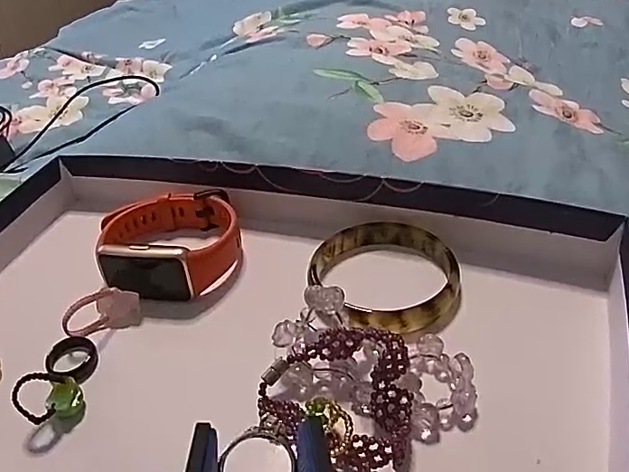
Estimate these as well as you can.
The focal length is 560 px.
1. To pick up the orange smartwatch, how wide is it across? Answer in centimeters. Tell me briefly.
The orange smartwatch has a width of 6.2 cm.
